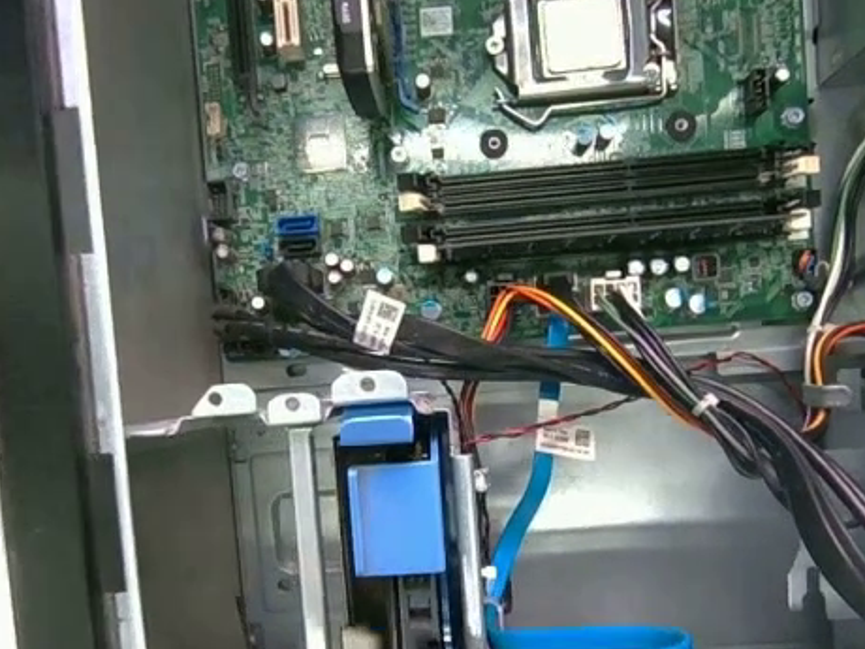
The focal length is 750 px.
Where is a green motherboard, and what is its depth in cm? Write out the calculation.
Pixel: (486, 175)
Opposite edges: (204, 147), (809, 147)
Size in the image = 809 − 204 = 605 px
True size ≈ 24.4 cm
Depth = focal length × true size / size in the image = 750 × 24.4 / 605 = 30.2 cm
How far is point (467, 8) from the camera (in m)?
0.304
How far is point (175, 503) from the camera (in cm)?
26.3
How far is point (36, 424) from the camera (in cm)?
16.2
